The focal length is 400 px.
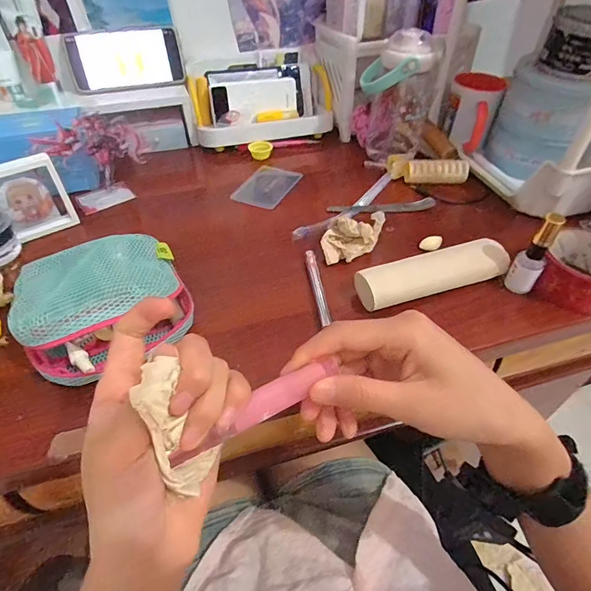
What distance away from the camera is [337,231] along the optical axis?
47.5 cm

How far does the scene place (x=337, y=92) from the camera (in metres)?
0.65

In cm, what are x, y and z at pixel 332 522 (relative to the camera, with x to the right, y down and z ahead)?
(4.2, 26.1, 45.7)

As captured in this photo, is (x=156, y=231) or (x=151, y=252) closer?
(x=151, y=252)

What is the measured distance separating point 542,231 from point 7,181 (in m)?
0.58

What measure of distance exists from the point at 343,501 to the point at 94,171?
54.1 cm

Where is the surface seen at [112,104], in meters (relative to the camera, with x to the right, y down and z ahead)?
(-0.276, -0.288, 0.598)

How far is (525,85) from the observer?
546mm

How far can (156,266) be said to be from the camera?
0.40m

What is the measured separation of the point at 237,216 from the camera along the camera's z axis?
82.0 centimetres

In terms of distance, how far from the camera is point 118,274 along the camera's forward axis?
386mm

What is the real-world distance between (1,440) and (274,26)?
688mm

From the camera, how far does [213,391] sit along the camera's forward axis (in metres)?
0.20

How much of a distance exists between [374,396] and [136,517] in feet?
0.42

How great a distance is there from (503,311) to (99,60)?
2.167 feet

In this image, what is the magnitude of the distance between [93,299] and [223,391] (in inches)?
8.90

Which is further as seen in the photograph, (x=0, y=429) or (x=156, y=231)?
(x=156, y=231)

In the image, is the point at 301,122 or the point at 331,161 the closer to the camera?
the point at 301,122

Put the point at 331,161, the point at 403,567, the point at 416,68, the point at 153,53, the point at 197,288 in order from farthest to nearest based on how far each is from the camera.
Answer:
the point at 197,288 > the point at 331,161 > the point at 153,53 > the point at 416,68 > the point at 403,567

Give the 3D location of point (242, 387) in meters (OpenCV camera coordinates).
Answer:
(-0.028, 0.049, 0.208)

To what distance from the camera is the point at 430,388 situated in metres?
0.21

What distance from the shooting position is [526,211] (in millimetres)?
532

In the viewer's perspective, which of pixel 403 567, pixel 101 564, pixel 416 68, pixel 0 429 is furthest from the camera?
pixel 416 68
